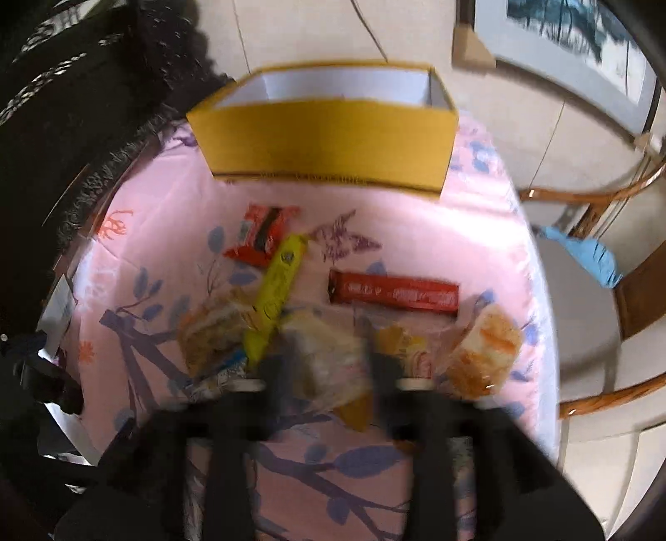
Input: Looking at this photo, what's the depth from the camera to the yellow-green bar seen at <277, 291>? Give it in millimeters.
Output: ~220 millimeters
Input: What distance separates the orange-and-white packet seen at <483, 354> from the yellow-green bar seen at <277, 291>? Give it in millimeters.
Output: ~172 millimeters
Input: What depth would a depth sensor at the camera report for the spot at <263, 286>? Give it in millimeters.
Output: ~223 millimeters
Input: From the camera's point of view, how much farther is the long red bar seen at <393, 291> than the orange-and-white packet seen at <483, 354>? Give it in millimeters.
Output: ~70 millimeters
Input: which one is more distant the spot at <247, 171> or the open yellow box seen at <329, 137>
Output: the spot at <247, 171>
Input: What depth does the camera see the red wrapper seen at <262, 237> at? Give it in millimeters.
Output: ~252 millimeters
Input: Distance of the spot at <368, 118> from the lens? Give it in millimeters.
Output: ~220 millimeters
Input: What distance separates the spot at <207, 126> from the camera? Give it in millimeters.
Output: ~262 millimeters
